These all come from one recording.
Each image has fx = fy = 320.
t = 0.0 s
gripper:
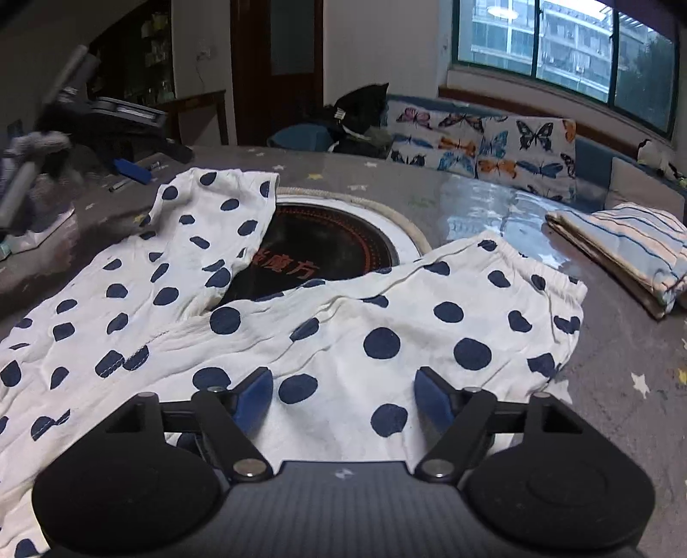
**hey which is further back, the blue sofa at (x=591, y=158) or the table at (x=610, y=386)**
The blue sofa is more distant.

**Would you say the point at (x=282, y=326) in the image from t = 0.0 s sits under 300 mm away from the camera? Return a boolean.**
true

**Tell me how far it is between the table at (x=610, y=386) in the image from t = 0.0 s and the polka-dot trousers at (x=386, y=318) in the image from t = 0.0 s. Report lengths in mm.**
It comes to 164 mm.

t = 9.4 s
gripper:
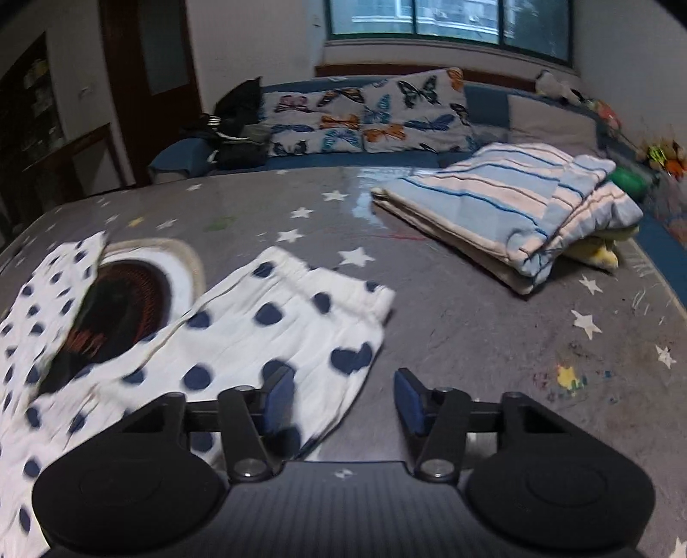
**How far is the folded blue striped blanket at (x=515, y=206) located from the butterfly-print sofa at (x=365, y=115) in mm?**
That's roughly 1527 mm.

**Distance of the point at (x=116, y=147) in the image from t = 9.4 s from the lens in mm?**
About 1965 mm.

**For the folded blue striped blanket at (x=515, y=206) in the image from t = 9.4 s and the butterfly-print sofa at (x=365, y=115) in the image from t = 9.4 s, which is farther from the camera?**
The butterfly-print sofa, it's more distant.

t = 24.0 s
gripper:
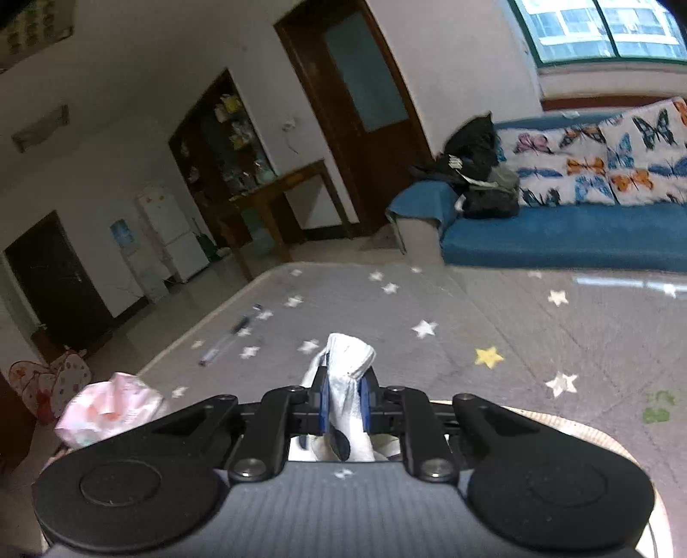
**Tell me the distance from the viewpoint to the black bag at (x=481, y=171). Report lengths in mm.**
I'd say 1244 mm.

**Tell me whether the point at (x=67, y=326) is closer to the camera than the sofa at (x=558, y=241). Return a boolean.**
false

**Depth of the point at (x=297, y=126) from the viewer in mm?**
Looks like 2410 mm.

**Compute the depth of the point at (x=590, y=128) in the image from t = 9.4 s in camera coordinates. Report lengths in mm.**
1219 mm or so.

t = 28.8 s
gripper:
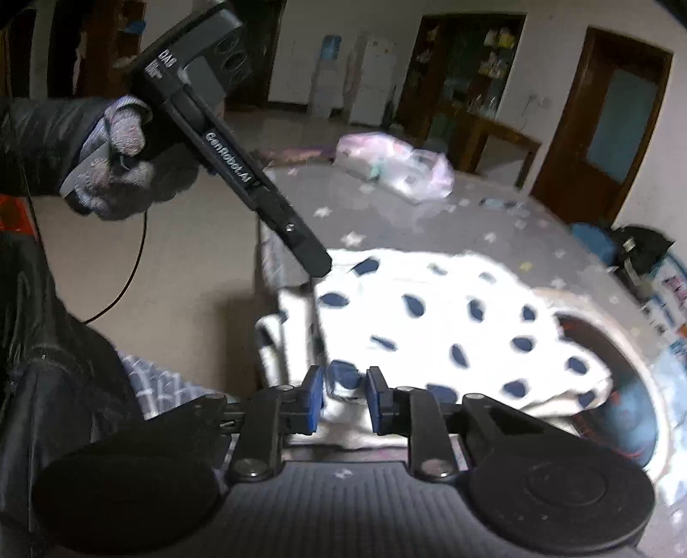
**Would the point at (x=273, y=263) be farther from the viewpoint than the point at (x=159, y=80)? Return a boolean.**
true

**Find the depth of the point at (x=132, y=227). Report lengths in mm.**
The depth is 1410 mm.

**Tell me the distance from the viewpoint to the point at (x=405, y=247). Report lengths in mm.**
The depth is 365 mm.

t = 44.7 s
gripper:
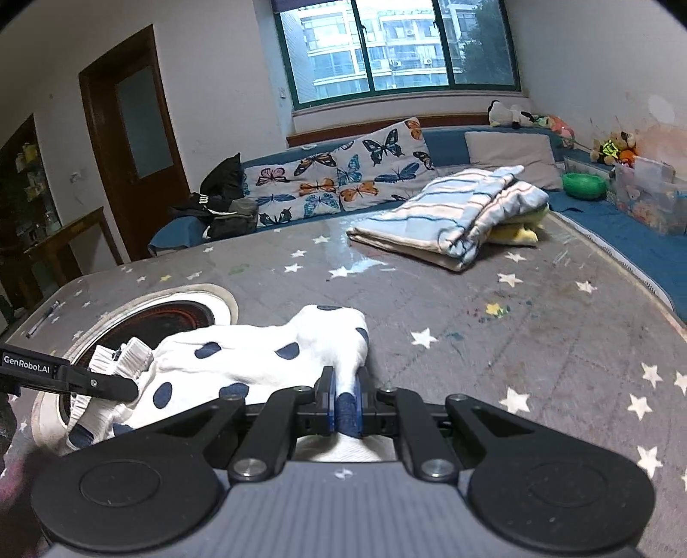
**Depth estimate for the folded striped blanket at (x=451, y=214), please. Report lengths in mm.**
342 mm from the camera.

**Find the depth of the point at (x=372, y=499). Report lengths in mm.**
Maybe 46 mm.

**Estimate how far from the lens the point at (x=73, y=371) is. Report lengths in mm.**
About 146 mm.

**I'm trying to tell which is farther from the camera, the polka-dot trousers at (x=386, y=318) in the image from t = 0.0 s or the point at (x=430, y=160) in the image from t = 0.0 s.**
The point at (x=430, y=160) in the image from t = 0.0 s, it's more distant.

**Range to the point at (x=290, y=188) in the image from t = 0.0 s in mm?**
About 390 mm from the camera.

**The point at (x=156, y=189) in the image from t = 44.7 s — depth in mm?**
Roughly 2243 mm from the viewpoint.

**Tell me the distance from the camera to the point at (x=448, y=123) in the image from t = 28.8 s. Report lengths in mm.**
I'd estimate 3492 mm.

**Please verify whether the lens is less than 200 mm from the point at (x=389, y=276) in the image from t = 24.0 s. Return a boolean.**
false

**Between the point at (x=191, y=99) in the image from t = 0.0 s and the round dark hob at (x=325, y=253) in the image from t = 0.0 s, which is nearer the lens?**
Pretty sure it's the round dark hob at (x=325, y=253) in the image from t = 0.0 s.

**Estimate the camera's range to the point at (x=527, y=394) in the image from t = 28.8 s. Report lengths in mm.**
Approximately 178 mm.

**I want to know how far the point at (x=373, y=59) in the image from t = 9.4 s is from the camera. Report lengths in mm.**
Roughly 1800 mm.

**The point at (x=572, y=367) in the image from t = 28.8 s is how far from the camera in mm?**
Roughly 190 mm.

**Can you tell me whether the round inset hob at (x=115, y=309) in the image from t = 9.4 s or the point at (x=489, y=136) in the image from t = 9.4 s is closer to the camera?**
The round inset hob at (x=115, y=309) in the image from t = 9.4 s is closer to the camera.

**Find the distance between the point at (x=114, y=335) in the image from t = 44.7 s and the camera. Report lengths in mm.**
The depth is 364 mm.

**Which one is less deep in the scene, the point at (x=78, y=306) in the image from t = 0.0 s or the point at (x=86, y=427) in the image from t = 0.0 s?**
the point at (x=86, y=427) in the image from t = 0.0 s

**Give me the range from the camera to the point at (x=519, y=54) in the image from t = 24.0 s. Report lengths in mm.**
Approximately 1146 mm.

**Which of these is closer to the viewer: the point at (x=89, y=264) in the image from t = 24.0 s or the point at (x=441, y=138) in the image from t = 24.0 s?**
The closer one is the point at (x=441, y=138) in the image from t = 24.0 s.

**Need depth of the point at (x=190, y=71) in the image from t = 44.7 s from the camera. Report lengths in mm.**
It's roughly 1611 mm from the lens.

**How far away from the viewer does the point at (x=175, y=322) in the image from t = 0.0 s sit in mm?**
About 194 mm from the camera.

